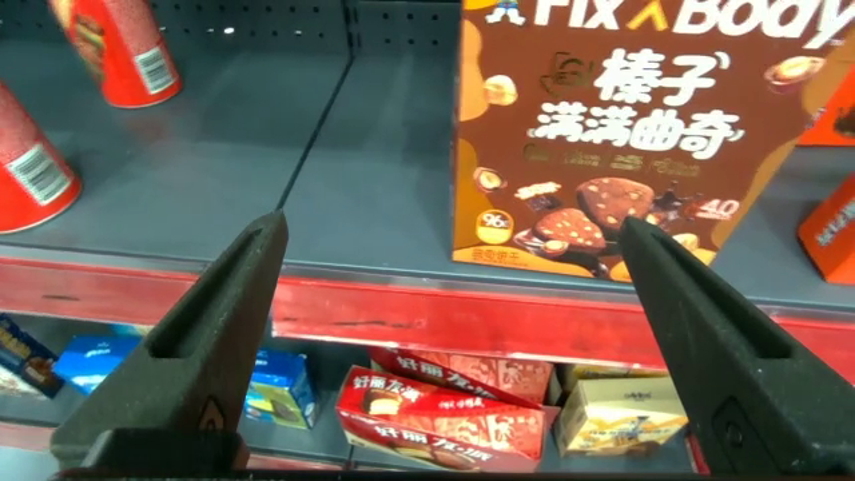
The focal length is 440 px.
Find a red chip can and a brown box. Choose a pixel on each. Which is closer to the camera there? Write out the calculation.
Red chip can: at (114, 35), depth ≈ 35.2 cm
Brown box: at (639, 102), depth ≈ 17.0 cm
Compare the depths: 17.0 < 35.2
Closer: brown box
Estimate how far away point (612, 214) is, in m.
0.21
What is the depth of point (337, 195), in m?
0.31
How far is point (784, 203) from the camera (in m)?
0.29
